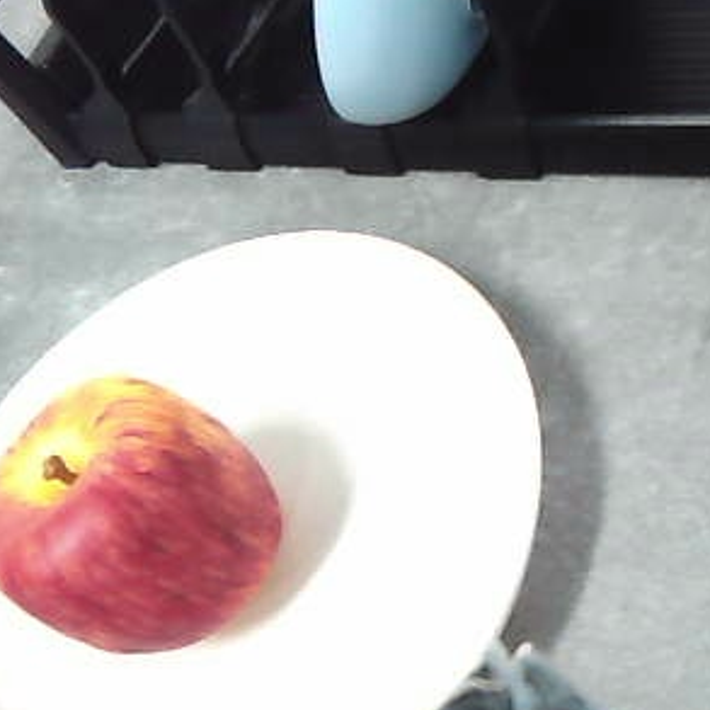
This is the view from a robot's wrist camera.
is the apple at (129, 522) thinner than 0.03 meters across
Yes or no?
no
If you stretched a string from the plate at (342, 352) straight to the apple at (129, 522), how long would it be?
0.100 meters
